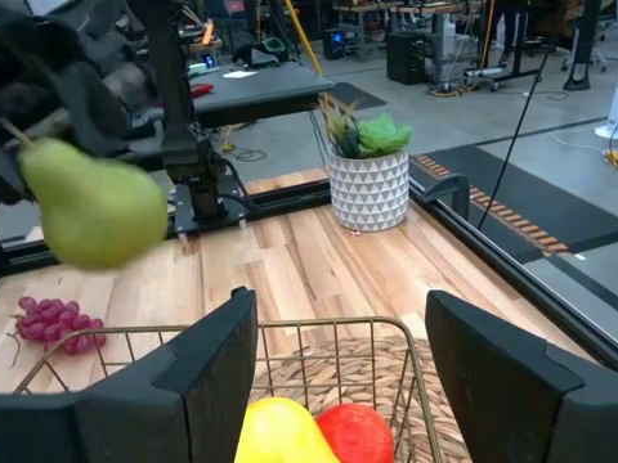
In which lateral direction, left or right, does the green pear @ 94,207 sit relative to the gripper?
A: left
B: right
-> A
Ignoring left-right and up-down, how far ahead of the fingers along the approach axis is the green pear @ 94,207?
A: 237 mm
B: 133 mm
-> B
